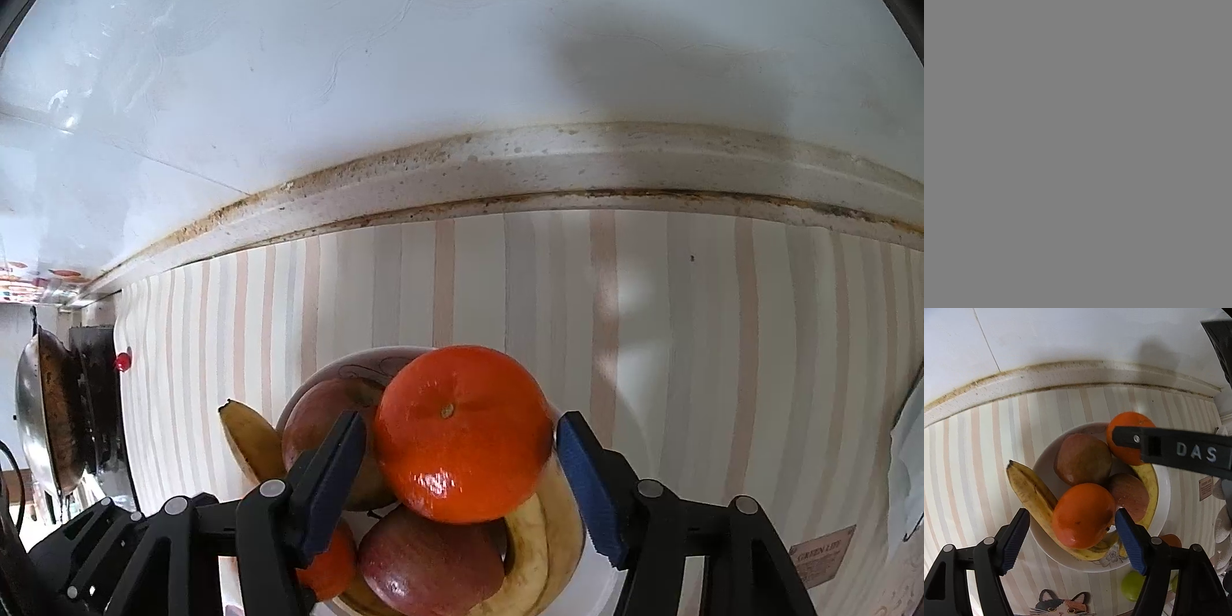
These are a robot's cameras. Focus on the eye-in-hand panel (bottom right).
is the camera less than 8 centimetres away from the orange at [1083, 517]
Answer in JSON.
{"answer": false}
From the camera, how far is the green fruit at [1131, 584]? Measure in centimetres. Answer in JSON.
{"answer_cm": 17.7}
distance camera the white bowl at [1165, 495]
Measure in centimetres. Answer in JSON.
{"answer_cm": 20.3}
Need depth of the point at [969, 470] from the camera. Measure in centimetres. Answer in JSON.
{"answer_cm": 18.7}
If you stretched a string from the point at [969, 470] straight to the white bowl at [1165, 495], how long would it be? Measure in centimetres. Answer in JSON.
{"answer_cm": 29.9}
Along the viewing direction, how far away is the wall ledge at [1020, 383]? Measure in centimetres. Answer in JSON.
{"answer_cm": 18.5}
